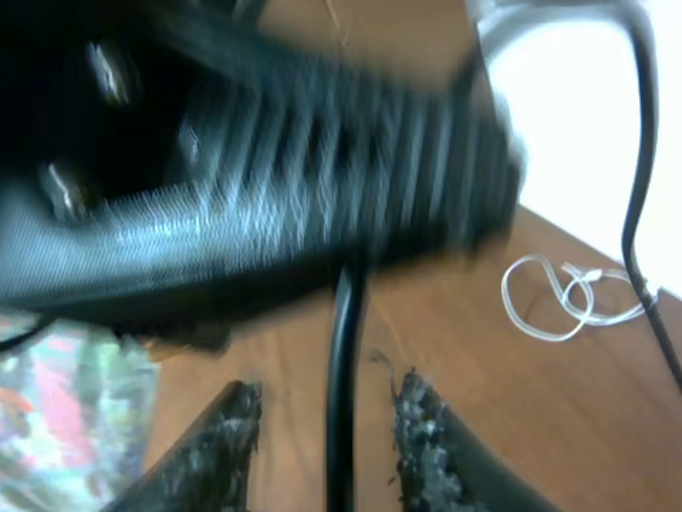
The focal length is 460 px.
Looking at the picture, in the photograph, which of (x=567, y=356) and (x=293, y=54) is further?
(x=567, y=356)

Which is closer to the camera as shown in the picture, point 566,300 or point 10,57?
point 10,57

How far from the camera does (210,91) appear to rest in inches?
2.75

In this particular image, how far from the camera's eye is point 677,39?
1.525 feet

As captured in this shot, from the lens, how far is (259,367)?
0.813 m

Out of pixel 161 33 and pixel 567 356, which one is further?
pixel 567 356

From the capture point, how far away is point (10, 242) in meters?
0.068

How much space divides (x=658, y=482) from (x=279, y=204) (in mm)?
545

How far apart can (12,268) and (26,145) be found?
2.1 cm

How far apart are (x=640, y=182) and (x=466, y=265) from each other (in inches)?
12.02

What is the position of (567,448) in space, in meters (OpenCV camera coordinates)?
(0.243, 0.208, 0.508)

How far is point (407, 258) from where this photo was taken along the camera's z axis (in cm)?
6.4

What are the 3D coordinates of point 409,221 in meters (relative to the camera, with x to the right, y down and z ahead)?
(0.009, -0.005, 0.061)

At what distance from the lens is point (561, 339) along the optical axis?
62.8 cm

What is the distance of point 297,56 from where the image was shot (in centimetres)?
6.9

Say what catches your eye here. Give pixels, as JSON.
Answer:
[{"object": "white cord", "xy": [570, 292]}, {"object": "straight black cord", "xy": [343, 342]}]

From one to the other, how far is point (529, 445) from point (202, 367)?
590 mm

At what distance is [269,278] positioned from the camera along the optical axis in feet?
0.210
